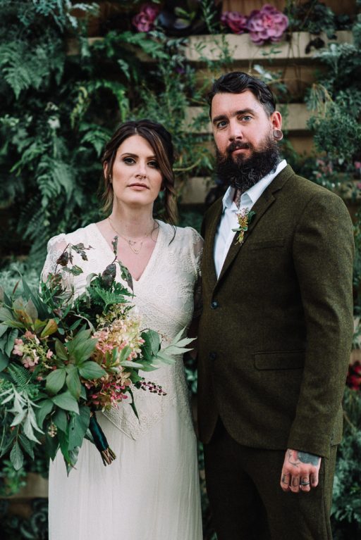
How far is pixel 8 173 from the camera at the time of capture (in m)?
3.85

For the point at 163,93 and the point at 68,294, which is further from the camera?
the point at 163,93

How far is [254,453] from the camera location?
2.27m

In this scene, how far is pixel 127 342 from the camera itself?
80.9 inches

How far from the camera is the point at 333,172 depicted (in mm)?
3609

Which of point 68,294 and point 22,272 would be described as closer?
point 68,294

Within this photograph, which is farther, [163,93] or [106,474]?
[163,93]

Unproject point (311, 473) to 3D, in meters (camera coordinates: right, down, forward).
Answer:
(0.46, 0.71, 2.07)

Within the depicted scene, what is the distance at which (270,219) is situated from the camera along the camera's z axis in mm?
2299

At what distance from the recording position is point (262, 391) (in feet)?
7.34

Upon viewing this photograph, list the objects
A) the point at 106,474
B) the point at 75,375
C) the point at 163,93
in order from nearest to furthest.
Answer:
the point at 75,375, the point at 106,474, the point at 163,93

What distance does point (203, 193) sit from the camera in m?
3.92

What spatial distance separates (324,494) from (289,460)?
20 centimetres

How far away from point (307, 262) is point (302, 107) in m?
2.10

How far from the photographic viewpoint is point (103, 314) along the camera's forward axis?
213cm

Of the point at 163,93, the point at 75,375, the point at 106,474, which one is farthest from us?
the point at 163,93

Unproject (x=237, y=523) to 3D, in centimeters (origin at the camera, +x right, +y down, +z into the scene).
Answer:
(24, 105, 246)

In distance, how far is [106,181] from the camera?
2842 millimetres

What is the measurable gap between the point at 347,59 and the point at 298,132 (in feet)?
1.73

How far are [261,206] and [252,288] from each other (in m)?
0.34

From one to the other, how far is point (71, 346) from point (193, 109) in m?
2.32

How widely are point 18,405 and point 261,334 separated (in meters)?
0.91

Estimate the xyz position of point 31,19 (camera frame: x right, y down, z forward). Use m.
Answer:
(-0.92, -1.55, 3.69)
